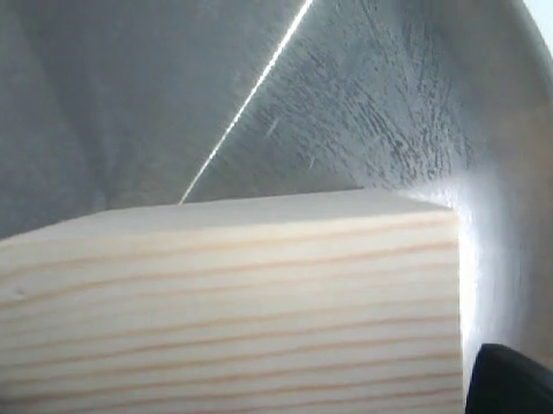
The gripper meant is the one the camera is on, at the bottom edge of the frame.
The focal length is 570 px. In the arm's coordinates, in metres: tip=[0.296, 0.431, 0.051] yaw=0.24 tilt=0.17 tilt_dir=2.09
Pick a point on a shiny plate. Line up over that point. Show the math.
Shiny plate: at (46, 115)
Going straight down, the gripper lands at: (247, 412)
Offset right in the picture ≈ -0.062 m
Offset up in the picture ≈ 0.062 m
Picture right, in the arm's axes = (cos(yaw), sin(yaw)) = (cos(0.24), sin(0.24)) = (0.971, 0.238)
Picture up, in the arm's axes = (-sin(yaw), cos(yaw)) = (-0.238, 0.971)
Move = offset right * picture right + offset up * picture up = -0.062 * (0.971, 0.238) + 0.062 * (-0.238, 0.971) = (-0.075, 0.045) m
Target = tip + move = (0.296, 0.431) + (-0.075, 0.045) = (0.221, 0.476) m
Length of the move = sqrt((-0.075)^2 + 0.045^2) = 0.087 m
Lined up to begin with (within 0.02 m)? 0.087 >= 0.02, so no
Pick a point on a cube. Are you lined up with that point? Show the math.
Cube: at (231, 393)
Going straight down, the gripper lands at: (247, 412)
Offset right in the picture ≈ -0.003 m
Offset up in the picture ≈ 0.017 m
Picture right, in the arm's axes = (cos(yaw), sin(yaw)) = (cos(0.24), sin(0.24)) = (0.971, 0.238)
Picture up, in the arm's axes = (-sin(yaw), cos(yaw)) = (-0.238, 0.971)
Move = offset right * picture right + offset up * picture up = -0.003 * (0.971, 0.238) + 0.017 * (-0.238, 0.971) = (-0.007, 0.016) m
Target = tip + move = (0.296, 0.431) + (-0.007, 0.016) = (0.289, 0.447) m
Length of the move = sqrt((-0.007)^2 + 0.016^2) = 0.017 m
Lined up (within 0.02 m)? 0.017 < 0.02, so yes
